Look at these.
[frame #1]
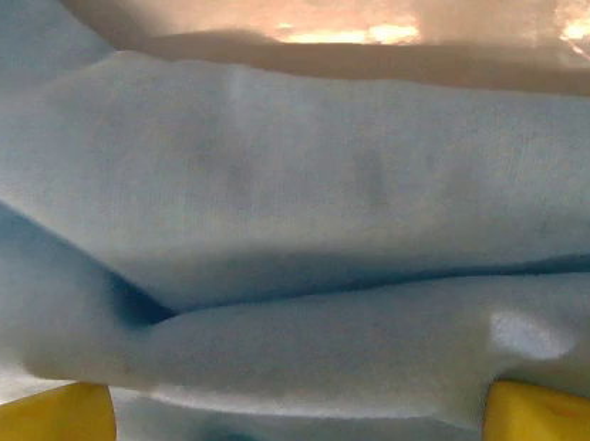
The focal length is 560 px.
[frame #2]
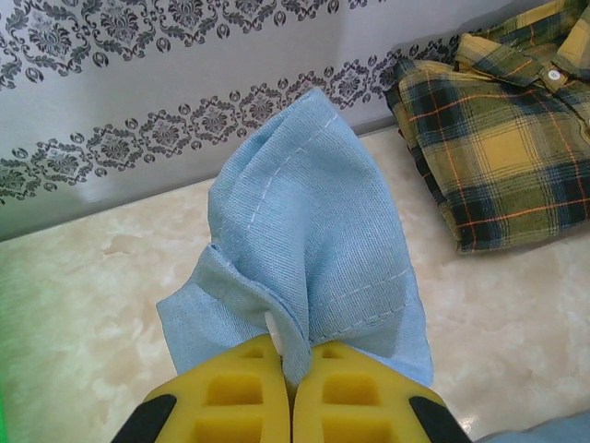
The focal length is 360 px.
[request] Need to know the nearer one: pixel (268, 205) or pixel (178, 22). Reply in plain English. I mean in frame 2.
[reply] Of pixel (268, 205) and pixel (178, 22), nearest the camera position is pixel (268, 205).
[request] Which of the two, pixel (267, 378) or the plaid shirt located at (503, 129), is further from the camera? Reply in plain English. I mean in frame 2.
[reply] Between pixel (267, 378) and the plaid shirt located at (503, 129), the one lying at greater depth is the plaid shirt located at (503, 129).
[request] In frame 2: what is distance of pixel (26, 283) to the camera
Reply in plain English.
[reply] Looking through the camera, pixel (26, 283) is about 0.409 metres away.
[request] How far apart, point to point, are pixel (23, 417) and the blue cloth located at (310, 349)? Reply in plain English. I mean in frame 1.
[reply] The 3D distance between pixel (23, 417) and the blue cloth located at (310, 349) comes to 0.042 metres.
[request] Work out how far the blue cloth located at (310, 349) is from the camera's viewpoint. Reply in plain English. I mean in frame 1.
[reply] The estimated depth of the blue cloth located at (310, 349) from the camera is 0.090 metres.
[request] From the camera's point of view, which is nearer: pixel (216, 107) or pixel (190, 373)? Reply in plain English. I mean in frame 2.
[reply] In the comparison between pixel (216, 107) and pixel (190, 373), the closer to the camera is pixel (190, 373).
